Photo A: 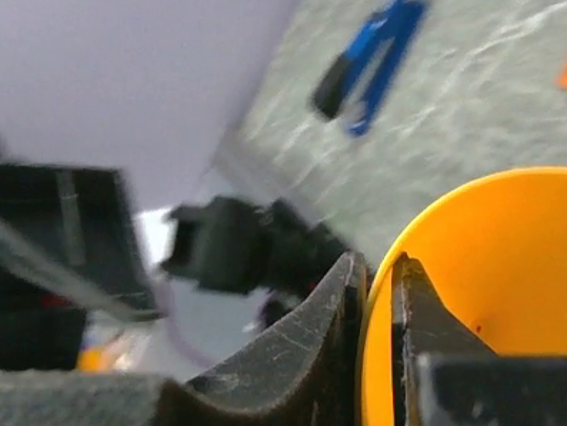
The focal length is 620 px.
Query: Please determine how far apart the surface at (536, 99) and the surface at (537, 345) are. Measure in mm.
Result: About 336mm
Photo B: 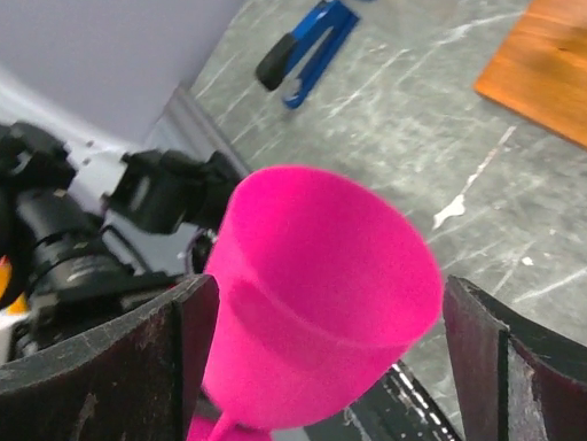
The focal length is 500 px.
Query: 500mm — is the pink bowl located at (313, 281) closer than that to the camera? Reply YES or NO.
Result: YES
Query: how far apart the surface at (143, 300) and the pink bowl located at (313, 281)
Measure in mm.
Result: About 130mm
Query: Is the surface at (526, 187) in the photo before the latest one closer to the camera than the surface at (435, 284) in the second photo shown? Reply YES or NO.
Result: YES
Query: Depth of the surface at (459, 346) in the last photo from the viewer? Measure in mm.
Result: About 120mm
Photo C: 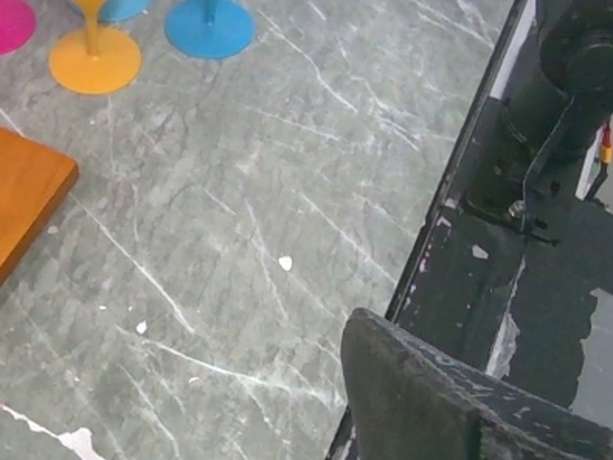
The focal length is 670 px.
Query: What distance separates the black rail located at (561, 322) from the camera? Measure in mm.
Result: About 468mm
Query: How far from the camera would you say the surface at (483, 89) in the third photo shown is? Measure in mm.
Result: About 577mm
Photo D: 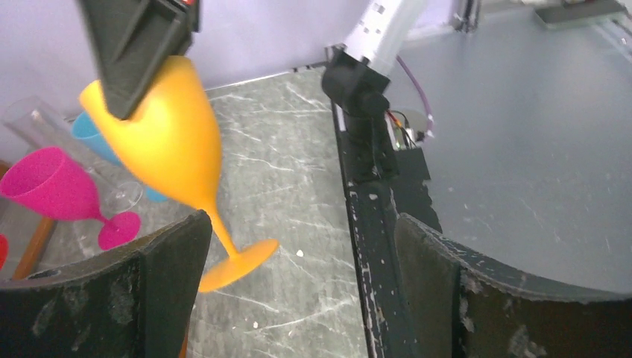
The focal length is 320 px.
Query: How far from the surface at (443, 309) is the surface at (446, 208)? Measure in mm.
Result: About 374mm
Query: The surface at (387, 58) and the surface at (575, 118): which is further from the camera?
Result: The surface at (575, 118)
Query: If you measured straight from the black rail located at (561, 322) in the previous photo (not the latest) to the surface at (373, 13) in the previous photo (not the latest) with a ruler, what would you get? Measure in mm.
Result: About 300mm
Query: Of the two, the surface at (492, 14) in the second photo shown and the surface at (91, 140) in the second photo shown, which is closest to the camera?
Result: The surface at (492, 14) in the second photo shown
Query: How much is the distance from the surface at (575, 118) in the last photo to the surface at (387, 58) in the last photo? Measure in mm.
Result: About 321mm
